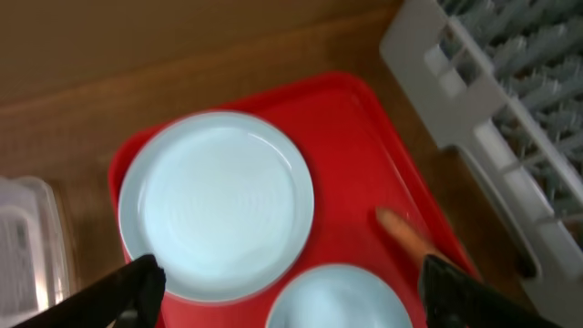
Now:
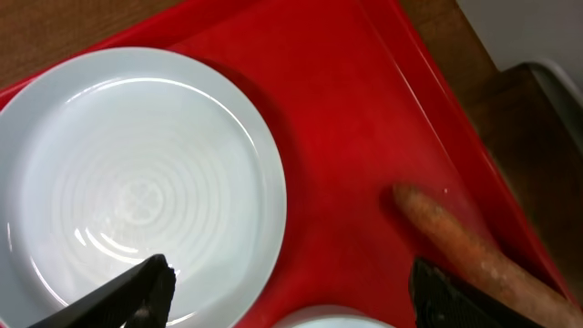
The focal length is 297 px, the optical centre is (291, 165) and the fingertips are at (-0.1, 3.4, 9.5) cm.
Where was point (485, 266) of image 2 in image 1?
[428, 253]
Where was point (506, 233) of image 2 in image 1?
[443, 242]
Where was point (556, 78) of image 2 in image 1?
[471, 161]
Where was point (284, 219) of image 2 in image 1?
[311, 220]
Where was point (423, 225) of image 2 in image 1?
[392, 230]
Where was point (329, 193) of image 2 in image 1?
[338, 211]
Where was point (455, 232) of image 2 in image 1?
[411, 235]
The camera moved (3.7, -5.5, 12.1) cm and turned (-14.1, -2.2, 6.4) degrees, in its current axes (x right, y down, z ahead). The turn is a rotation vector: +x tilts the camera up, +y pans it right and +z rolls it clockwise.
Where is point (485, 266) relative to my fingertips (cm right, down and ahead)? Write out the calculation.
Match in image 1: (428, 253)
Lens distortion: small
With the camera's turn undone = (428, 253) rotated by (14.1, 2.2, -6.4) degrees = (442, 163)
Parallax in y = 163 - 266 = -103 px
Pixels from centre = 163 - 165 = -2 px
Depth = (focal length * move down - pixels from centre * move ahead) / parallax = (297 * (-5.5) - (-2) * 12.1) / (-103) = (-1633.5 - (-24.2)) / (-103) = -1609.3 / (-103) = 15.6 cm
Right of the camera ≈ 10.4 cm
Down from the camera ≈ 5.4 cm
From the fingertips = (right, down, depth) - fingertips = (10.4, 5.4, 15.6) - (-0.1, 3.4, 9.5) = (10.5, 2.0, 6.1) cm
Between the fingers? no
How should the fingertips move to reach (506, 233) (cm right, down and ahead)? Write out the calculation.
Match in image 1: (443, 242)
Lens distortion: small
With the camera's turn undone = (443, 242) rotated by (14.1, 2.2, -6.4) degrees = (457, 150)
Parallax in y = 150 - 233 = -83 px
Pixels from centre = 150 - 165 = -15 px
Depth = (focal length * move down - pixels from centre * move ahead) / parallax = (297 * (-5.5) - (-15) * 12.1) / (-83) = (-1633.5 - (-181.5)) / (-83) = -1452 / (-83) = 17.5 cm
Right of the camera ≈ 12.9 cm
Down from the camera ≈ 4.1 cm
From the fingertips = (right, down, depth) - fingertips = (12.9, 4.1, 17.5) - (-0.1, 3.4, 9.5) = (13.0, 0.7, 8.0) cm
Between the fingers? no
